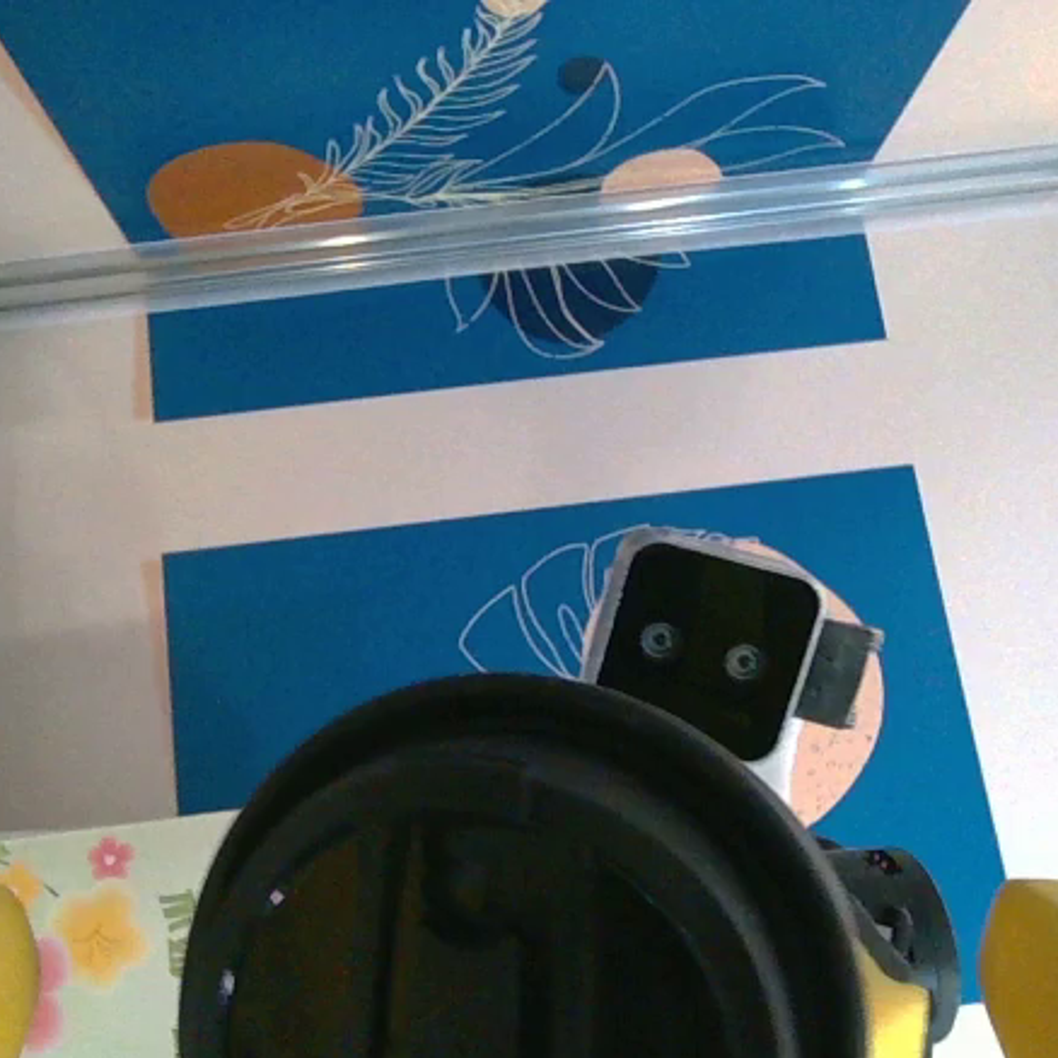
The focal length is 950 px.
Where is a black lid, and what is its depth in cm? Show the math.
Location: (513, 919)
Endpoints: (196, 917), (849, 917)
Size in the image = 849 − 196 = 653 px
Physical size ≈ 7.6 cm
Depth = focal length × physical size / size in the image = 950 × 7.6 / 653 = 11.1 cm
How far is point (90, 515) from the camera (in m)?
0.756
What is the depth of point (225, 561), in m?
0.752
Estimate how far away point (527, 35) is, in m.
0.606
